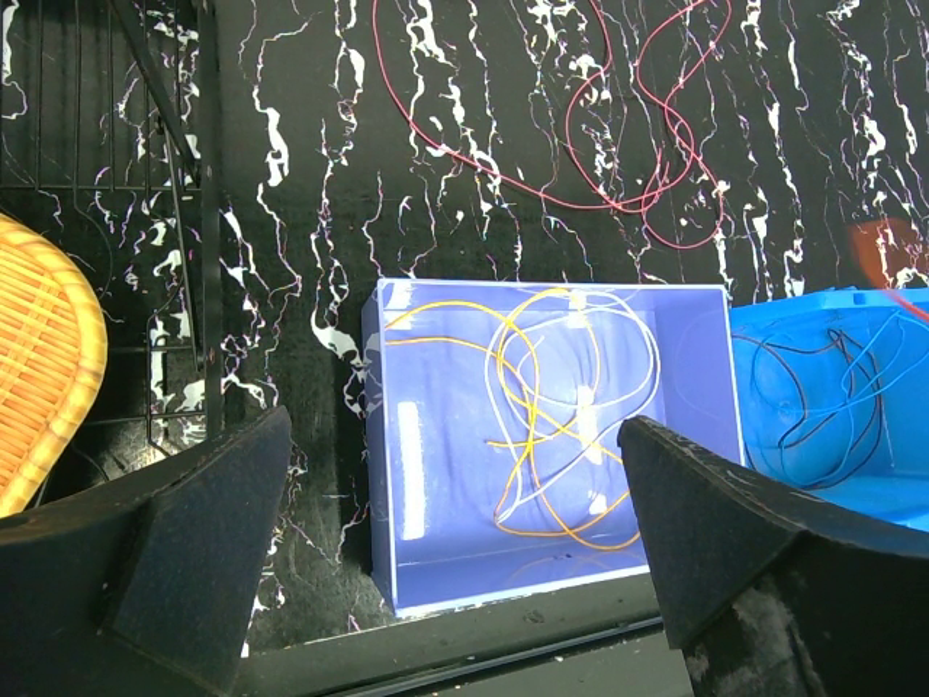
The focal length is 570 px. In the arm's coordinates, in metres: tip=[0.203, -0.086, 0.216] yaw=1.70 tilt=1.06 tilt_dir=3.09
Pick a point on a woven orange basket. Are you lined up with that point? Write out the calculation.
Woven orange basket: pixel (52, 330)
Going straight down, the gripper lands at: (353, 438)
Error right in the image ≈ -0.143 m
Error up in the image ≈ 0.045 m
Image right, in the arm's axes = (cos(yaw), sin(yaw)) = (cos(1.70), sin(1.70)) = (-0.129, 0.992)
Image up, in the arm's axes = (-sin(yaw), cos(yaw)) = (-0.992, -0.129)
Move = error right × image right + error up × image up = -0.143 × (-0.129, 0.992) + 0.045 × (-0.992, -0.129) = (-0.026, -0.148) m
New position = tip + move = (0.203, -0.086) + (-0.026, -0.148) = (0.177, -0.234) m
Length of the move = √((-0.026)² + (-0.148)²) = 0.150 m
Lined up (within 0.02 m)? 0.150 ≥ 0.02, so no
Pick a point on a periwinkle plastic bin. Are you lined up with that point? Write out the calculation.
Periwinkle plastic bin: pixel (443, 558)
Going straight down, the gripper lands at: (353, 438)
Error right in the image ≈ 0.058 m
Error up in the image ≈ -0.072 m
Image right, in the arm's axes = (cos(yaw), sin(yaw)) = (cos(1.70), sin(1.70)) = (-0.129, 0.992)
Image up, in the arm's axes = (-sin(yaw), cos(yaw)) = (-0.992, -0.129)
Move = error right × image right + error up × image up = 0.058 × (-0.129, 0.992) + (-0.072) × (-0.992, -0.129) = (0.064, 0.067) m
New position = tip + move = (0.203, -0.086) + (0.064, 0.067) = (0.267, -0.019) m
Length of the move = √(0.064² + 0.067²) = 0.093 m
Lined up (within 0.02 m)? 0.093 ≥ 0.02, so no
